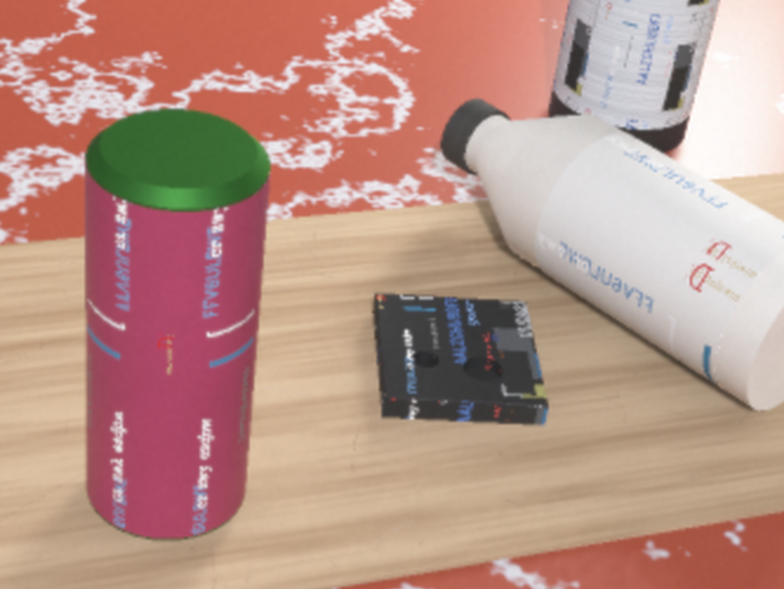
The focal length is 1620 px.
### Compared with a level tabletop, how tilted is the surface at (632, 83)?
90°

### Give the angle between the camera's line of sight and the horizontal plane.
35°

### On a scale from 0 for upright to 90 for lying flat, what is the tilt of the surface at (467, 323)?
90°

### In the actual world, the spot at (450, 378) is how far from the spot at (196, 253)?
16.5 cm

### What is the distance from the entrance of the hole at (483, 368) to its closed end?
0.5 cm

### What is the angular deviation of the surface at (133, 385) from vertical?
0°

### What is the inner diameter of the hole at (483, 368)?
1.5 cm

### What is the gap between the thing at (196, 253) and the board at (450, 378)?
6.2 cm

